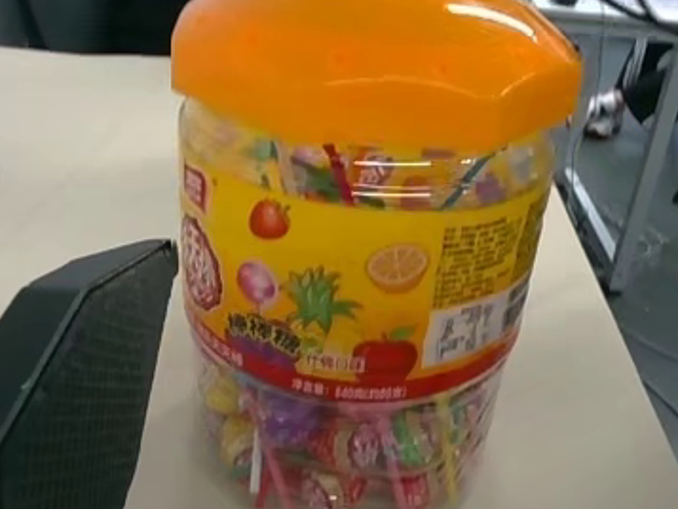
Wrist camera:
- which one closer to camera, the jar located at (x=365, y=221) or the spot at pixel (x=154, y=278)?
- the spot at pixel (x=154, y=278)
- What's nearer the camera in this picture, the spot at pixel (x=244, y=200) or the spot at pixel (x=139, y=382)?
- the spot at pixel (x=139, y=382)
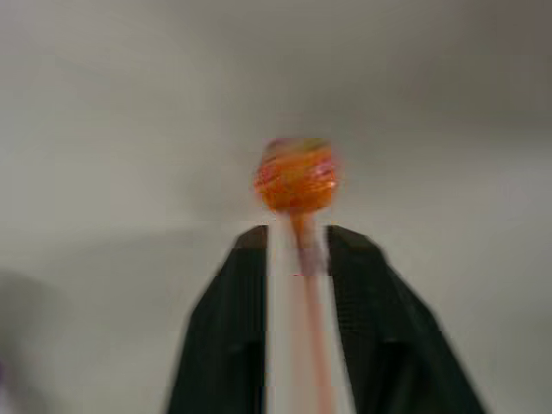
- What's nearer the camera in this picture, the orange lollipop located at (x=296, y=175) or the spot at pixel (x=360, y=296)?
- the spot at pixel (x=360, y=296)
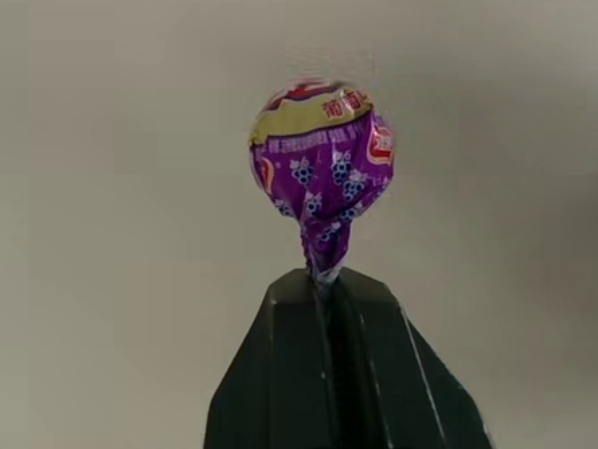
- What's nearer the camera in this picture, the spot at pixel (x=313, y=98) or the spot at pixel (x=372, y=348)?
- the spot at pixel (x=372, y=348)
